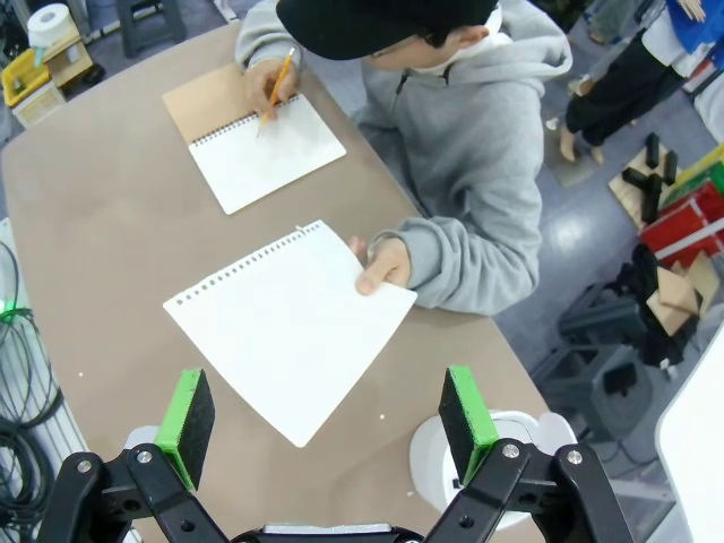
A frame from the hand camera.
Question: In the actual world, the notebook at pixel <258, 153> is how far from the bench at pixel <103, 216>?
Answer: 26 cm

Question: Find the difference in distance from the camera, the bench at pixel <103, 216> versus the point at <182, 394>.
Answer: 42 cm behind.

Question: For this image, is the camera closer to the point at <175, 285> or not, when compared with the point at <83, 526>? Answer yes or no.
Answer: No.

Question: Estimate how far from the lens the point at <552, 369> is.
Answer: 143 cm from the camera.

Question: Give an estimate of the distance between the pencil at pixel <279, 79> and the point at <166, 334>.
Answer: About 41 cm apart.

